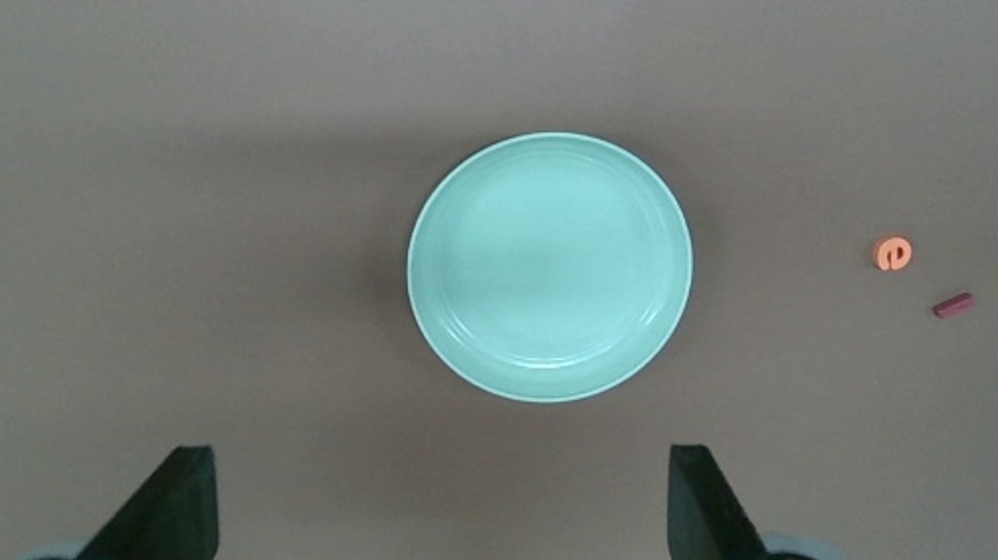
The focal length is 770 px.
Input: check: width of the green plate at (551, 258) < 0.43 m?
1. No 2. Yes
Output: 2. Yes
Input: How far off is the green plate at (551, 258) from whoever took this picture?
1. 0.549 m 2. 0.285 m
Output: 1. 0.549 m
